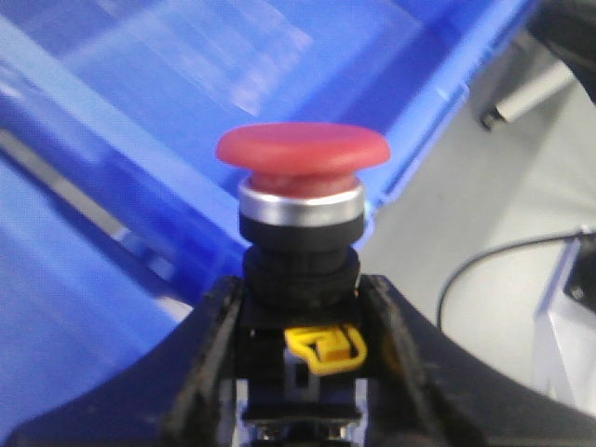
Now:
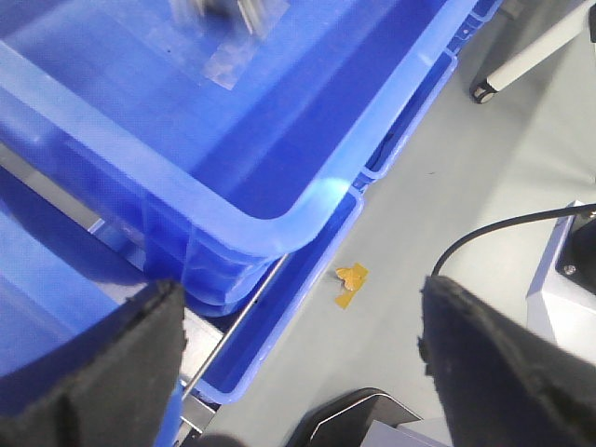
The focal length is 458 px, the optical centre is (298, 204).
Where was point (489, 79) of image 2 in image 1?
[498, 107]
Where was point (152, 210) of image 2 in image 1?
[189, 224]
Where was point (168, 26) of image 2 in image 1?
[198, 55]
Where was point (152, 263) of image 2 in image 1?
[180, 274]
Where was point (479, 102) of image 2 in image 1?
[488, 129]
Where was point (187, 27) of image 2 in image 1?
[216, 57]
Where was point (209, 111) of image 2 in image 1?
hidden
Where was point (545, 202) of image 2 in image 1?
[554, 230]
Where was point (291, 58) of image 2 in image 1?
[311, 86]
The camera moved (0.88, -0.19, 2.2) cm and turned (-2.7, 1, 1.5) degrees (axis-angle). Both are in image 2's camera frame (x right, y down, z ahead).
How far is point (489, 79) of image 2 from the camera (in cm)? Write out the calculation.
Same point in image 1: (498, 107)
Lens distortion: small
Without the rotation = (498, 107) rotated by (2.7, -1, -1.5) degrees = (488, 80)
Shift in x = 488 − 489 = -1 px, too small to triangulate
Depth by eye ≈ 176.9 cm
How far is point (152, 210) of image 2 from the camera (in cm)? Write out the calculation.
Same point in image 1: (189, 224)
Lens distortion: small
Without the rotation = (189, 224) rotated by (2.7, -1, -1.5) degrees = (181, 205)
Shift in x = 181 − 152 = 29 px
Pixels from centre = 181 − 298 = -117 px
Depth = (focal length × move right − pixels from centre × move ahead) / shift = (458 × 0.88 − (-117) × 2.2) / 29 = (403.04 − (-257.4)) / 29 = 660.44 / 29 = 22.8 cm
